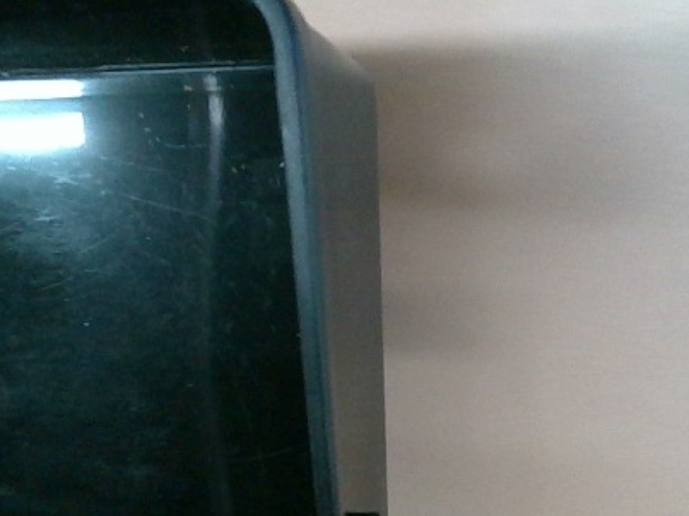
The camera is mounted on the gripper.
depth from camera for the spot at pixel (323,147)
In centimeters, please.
roughly 10.8 cm

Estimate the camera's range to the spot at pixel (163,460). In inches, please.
roughly 9.0 in

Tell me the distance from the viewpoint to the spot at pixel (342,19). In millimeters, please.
roughly 276 mm

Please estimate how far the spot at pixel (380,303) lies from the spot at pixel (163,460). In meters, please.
roughly 0.107 m

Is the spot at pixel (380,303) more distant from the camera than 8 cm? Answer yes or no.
yes

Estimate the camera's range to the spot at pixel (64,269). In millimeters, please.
roughly 220 mm

